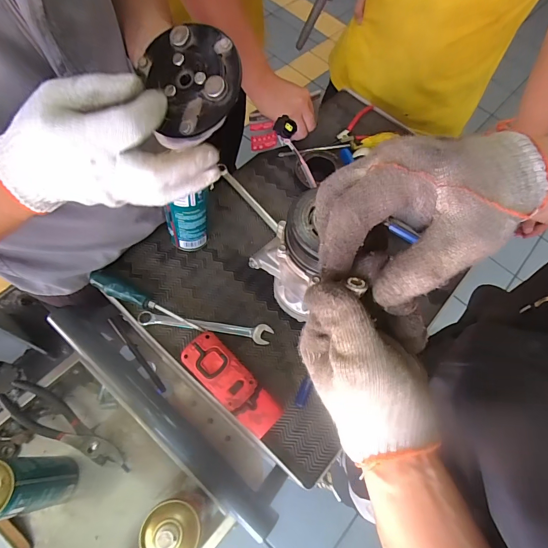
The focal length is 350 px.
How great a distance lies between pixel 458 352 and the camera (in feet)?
1.051

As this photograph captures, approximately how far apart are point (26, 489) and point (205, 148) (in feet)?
1.418

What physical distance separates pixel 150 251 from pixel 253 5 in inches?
24.60

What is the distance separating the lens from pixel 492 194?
0.201m

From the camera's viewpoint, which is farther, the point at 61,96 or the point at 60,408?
the point at 60,408

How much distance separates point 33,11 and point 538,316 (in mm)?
483

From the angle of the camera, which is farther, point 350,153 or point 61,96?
point 350,153

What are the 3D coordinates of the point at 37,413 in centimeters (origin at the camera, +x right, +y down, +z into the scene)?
(-36.5, 21.7, 55.3)

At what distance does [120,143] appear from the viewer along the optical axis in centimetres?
27.9

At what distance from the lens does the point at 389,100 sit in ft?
2.735

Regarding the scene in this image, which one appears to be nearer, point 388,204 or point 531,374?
point 388,204

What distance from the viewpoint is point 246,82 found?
605mm

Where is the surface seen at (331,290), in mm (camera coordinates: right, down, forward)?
(36, 10, 215)

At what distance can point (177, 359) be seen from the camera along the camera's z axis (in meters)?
0.526

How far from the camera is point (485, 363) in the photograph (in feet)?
0.917

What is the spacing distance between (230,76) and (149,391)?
436mm

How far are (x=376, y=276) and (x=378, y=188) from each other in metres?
0.057

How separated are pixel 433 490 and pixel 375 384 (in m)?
0.087

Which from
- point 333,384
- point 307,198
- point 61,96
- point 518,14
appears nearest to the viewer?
point 333,384

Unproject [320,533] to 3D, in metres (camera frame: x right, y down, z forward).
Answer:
(0.152, 0.837, 1.094)

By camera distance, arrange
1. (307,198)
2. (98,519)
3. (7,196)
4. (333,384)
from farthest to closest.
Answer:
(98,519) > (307,198) > (7,196) > (333,384)

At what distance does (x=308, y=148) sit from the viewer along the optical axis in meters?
0.703
